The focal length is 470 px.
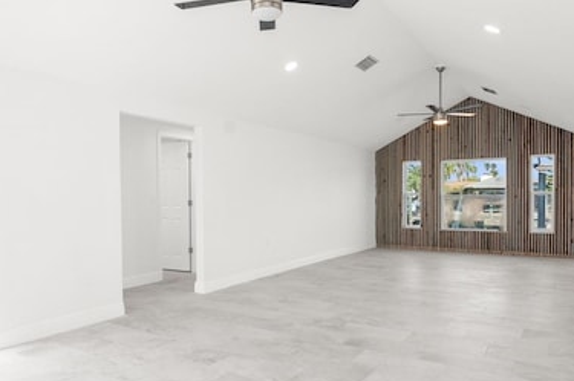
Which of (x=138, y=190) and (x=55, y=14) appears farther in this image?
(x=138, y=190)

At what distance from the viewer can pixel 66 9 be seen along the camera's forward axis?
3652 millimetres

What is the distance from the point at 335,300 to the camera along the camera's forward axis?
19.2ft

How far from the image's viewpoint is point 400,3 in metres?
4.98

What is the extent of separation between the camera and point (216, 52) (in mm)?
5048

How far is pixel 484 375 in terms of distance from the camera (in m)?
3.40

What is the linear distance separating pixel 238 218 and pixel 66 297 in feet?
9.68

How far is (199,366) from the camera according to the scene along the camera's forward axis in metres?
3.58

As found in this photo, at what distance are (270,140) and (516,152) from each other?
5635 mm

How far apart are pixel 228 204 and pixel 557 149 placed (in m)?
7.07

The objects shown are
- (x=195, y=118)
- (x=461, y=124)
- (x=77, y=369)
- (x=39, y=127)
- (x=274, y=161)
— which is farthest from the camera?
(x=461, y=124)

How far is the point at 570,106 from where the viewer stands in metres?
7.02

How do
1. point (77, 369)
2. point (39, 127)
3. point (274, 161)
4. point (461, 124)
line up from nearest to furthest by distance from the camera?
point (77, 369), point (39, 127), point (274, 161), point (461, 124)

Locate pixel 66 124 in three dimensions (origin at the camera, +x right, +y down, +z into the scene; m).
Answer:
(-2.14, -0.64, 4.56)

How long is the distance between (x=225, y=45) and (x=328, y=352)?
321cm

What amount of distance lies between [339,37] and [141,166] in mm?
3460

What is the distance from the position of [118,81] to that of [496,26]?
3752 millimetres

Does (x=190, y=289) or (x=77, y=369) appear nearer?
(x=77, y=369)

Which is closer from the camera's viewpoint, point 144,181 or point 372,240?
point 144,181

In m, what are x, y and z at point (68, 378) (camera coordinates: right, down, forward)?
(-1.58, 1.36, 3.34)

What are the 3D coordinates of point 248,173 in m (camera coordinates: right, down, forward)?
(-0.60, -0.26, 7.32)

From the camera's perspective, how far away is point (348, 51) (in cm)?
603

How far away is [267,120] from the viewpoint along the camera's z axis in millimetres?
7482
